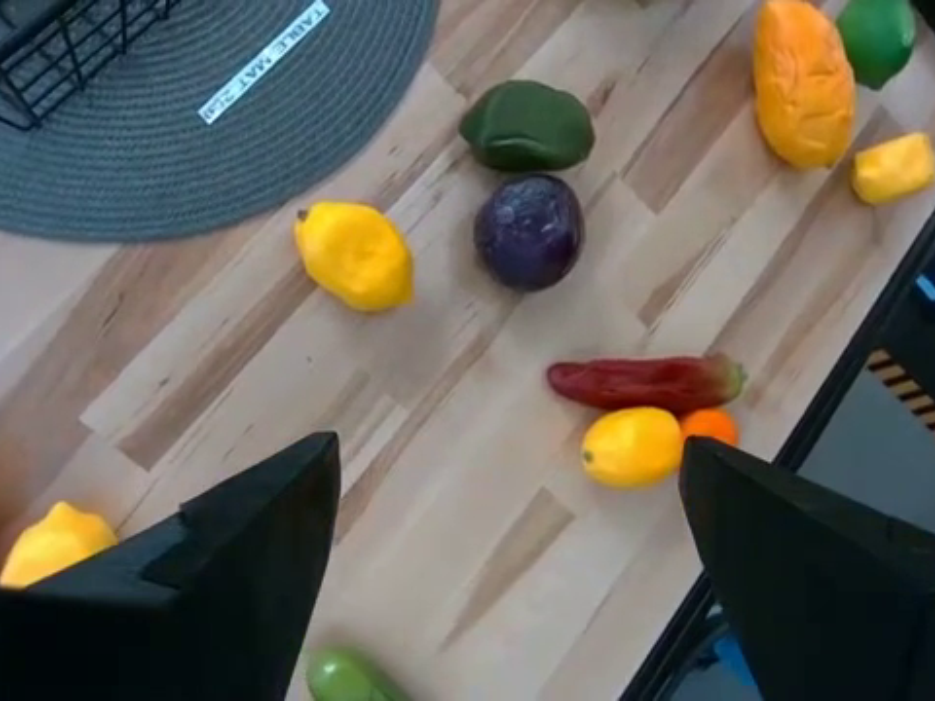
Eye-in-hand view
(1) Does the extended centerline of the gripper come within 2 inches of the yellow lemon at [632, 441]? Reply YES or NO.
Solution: NO
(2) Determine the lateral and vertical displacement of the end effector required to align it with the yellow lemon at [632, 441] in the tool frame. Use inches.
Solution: right by 3.4 and down by 4.6
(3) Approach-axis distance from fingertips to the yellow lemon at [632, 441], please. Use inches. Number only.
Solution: 9.1
